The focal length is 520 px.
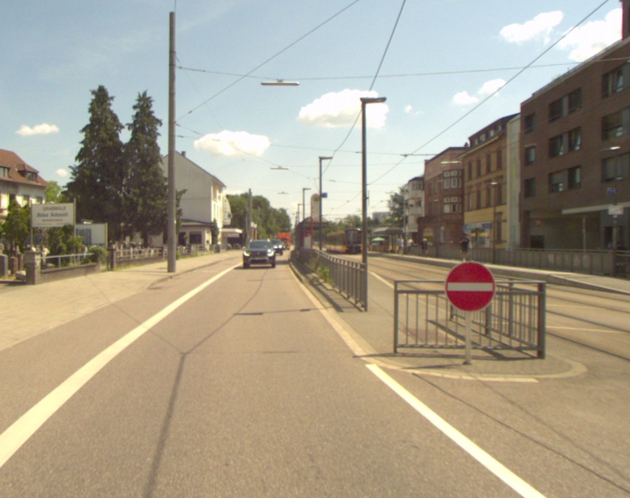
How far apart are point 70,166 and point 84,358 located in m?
44.9

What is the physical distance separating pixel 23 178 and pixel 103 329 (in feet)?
177

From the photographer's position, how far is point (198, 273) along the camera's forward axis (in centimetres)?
2528

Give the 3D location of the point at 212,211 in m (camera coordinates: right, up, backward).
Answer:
(-14.55, 5.03, -68.69)

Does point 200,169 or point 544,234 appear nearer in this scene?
point 544,234

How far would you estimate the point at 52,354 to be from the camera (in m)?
7.21

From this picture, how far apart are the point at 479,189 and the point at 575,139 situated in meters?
20.7

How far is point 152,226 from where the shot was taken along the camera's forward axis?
4608 centimetres

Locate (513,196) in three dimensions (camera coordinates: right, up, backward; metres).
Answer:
(18.48, 5.16, -56.32)

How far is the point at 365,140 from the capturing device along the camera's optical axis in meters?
11.6

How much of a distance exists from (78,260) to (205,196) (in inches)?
1919

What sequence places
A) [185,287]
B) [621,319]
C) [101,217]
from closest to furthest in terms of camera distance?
[621,319], [185,287], [101,217]

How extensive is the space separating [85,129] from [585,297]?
4486 centimetres

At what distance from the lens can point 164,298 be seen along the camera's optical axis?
14347 millimetres

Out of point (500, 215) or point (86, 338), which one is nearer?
point (86, 338)

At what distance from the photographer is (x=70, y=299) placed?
43.0 ft

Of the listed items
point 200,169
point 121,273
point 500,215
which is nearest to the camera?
point 121,273

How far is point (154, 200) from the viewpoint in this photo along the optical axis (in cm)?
4580

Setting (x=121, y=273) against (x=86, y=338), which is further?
(x=121, y=273)

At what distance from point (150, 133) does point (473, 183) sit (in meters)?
39.4

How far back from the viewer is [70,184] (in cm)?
4700

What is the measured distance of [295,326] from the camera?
983 cm

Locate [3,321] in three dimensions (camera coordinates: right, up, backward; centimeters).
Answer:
(-637, -148, -957)
